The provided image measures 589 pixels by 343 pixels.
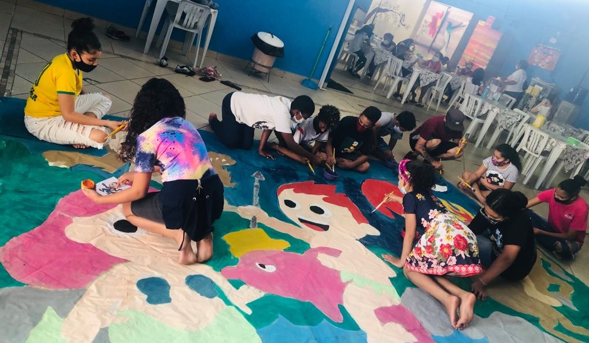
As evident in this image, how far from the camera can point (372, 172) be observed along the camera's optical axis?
405 centimetres

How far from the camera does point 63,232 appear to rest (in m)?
1.91

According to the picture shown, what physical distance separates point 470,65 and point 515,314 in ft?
32.6

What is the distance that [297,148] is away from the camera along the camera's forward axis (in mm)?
3406

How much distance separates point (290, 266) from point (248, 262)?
0.25 metres

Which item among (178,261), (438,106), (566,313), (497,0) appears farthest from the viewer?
(497,0)

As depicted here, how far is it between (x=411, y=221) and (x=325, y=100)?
163 inches

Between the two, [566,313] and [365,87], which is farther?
[365,87]

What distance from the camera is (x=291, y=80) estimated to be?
22.4 ft

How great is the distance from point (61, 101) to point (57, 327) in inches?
57.0

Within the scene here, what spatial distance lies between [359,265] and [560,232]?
83.6 inches

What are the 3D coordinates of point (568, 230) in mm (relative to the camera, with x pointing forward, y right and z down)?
(3391, 2344, 504)

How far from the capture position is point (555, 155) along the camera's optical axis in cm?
531

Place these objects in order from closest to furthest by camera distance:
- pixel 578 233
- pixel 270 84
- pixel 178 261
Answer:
pixel 178 261 < pixel 578 233 < pixel 270 84

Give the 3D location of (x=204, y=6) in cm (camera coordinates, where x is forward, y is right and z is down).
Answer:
(502, -113, -209)

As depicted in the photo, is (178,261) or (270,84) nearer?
(178,261)

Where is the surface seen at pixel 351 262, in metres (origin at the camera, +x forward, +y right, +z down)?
(2.51, 0.36, 0.57)

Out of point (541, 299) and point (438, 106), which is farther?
point (438, 106)

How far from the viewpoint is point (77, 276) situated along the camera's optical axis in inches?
67.3

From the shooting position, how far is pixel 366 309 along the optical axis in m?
2.16

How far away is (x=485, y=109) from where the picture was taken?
671 cm

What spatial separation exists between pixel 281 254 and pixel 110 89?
2.33 meters

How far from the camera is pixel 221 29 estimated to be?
19.7 feet
